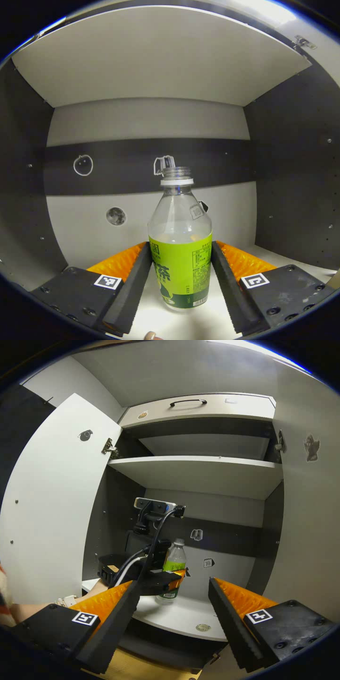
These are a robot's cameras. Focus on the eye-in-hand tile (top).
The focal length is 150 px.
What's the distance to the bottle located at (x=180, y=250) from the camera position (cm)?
10.6cm
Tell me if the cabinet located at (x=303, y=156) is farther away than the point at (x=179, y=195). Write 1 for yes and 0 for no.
1
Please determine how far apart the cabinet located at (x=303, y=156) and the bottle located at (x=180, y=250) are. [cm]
27.5cm
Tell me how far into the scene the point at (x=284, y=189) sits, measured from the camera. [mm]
249mm
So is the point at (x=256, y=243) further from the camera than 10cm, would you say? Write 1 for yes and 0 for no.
1
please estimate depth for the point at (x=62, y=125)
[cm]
27.5cm
